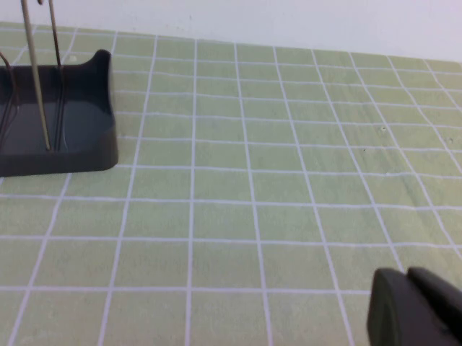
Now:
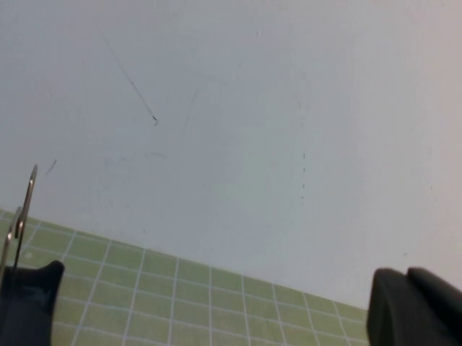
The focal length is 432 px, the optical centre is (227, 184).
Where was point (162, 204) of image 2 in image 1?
out of view
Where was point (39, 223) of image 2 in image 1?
[75, 29]
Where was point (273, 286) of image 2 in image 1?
[349, 54]
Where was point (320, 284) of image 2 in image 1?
[407, 41]
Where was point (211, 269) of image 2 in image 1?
[274, 49]
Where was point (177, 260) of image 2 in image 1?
[235, 45]
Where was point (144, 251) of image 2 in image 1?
[196, 41]
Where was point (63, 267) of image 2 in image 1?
[109, 53]
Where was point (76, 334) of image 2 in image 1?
[142, 119]
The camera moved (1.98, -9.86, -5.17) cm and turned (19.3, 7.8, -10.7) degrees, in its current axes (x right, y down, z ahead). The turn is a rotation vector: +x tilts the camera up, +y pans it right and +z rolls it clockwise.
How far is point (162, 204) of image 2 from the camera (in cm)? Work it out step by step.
Same point in image 1: out of view, so can't triangulate
Depth ~ 60.5 cm
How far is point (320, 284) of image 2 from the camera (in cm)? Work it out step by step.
Same point in image 1: (407, 41)
Lens distortion: small
With the camera's turn undone = (407, 41) rotated by (-19.3, -7.8, 10.7) degrees = (344, 221)
Parallax in y = 221 - 284 = -63 px
Pixels from centre = 221 - 184 = 37 px
Depth = (focal length * move down - pixels from centre * move ahead) / parallax = (432 * (-9.86) - 37 * (-5.17)) / (-63) = (-4259.52 - (-191.29)) / (-63) = -4068.23 / (-63) = 64.6 cm
